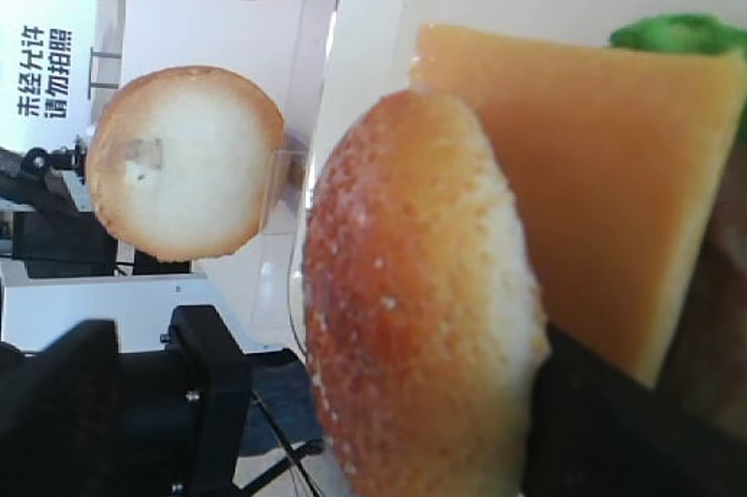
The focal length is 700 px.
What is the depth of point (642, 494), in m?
0.077
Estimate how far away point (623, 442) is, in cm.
8.2
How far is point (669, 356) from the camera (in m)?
0.122
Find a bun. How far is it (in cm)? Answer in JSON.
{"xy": [186, 141], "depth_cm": 31.7}
